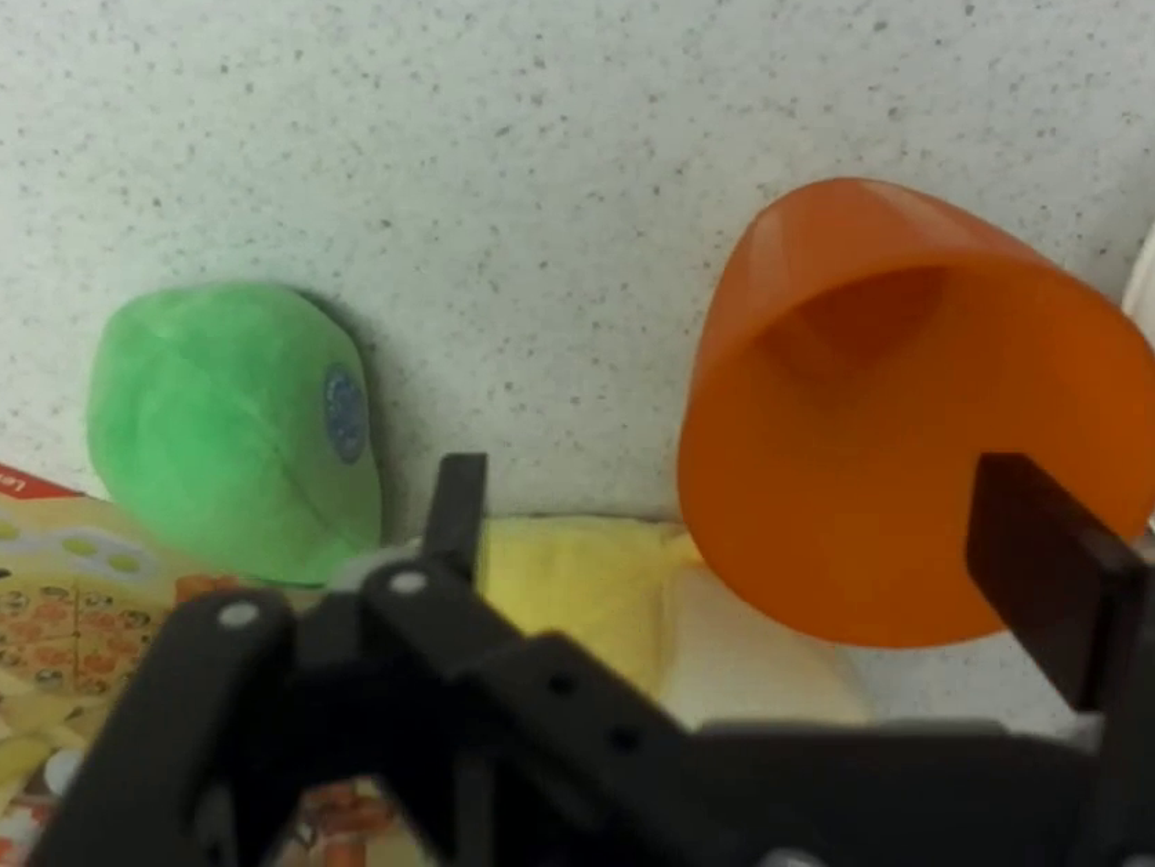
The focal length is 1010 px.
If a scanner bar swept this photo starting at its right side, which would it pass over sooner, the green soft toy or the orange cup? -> the orange cup
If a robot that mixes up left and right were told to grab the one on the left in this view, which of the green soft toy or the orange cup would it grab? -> the orange cup
